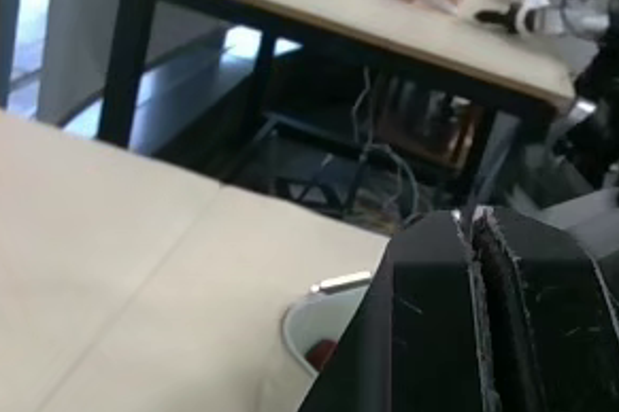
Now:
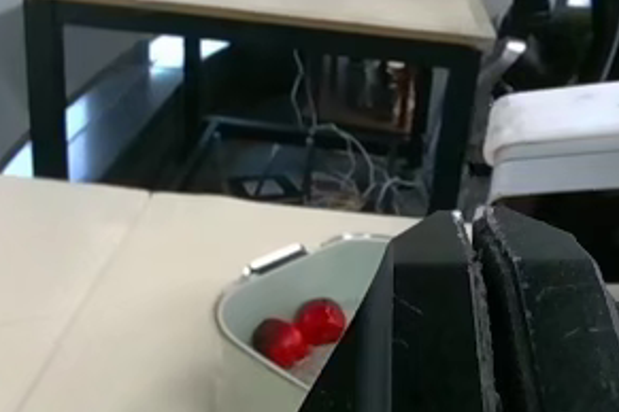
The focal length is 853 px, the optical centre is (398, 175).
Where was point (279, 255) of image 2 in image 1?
[349, 279]
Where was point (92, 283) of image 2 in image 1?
[154, 265]
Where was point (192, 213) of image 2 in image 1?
[258, 214]
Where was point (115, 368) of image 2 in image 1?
[166, 355]
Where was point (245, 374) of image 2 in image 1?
[300, 394]
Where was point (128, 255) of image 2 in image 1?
[192, 244]
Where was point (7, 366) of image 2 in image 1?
[63, 330]
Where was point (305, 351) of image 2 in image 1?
hidden
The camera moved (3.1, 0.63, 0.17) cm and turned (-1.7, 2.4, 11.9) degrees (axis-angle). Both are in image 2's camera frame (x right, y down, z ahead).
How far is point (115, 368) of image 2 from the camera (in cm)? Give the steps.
In image 1: (166, 355)
Lens distortion: small
Without the rotation = (166, 355) rotated by (1.7, -2.4, -11.9) degrees = (169, 379)
Parallax in x = 169 − 115 = 54 px
Pixels from centre = 169 − 398 = -229 px
Depth = (focal length × move right − pixels from centre × move ahead) / parallax = (853 × 3.1 − (-229) × 0.17) / 54 = (2644.3 − (-38.93)) / 54 = 2683.23 / 54 = 49.7 cm
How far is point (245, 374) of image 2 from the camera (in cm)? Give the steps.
In image 1: (300, 394)
Lens distortion: small
Without the rotation = (300, 394) rotated by (1.7, -2.4, -11.9) degrees = (309, 387)
Parallax in x = 309 − 245 = 64 px
Pixels from centre = 309 − 398 = -89 px
Depth = (focal length × move right − pixels from centre × move ahead) / parallax = (853 × 3.1 − (-89) × 0.17) / 64 = (2644.3 − (-15.13)) / 64 = 2659.43 / 64 = 41.6 cm
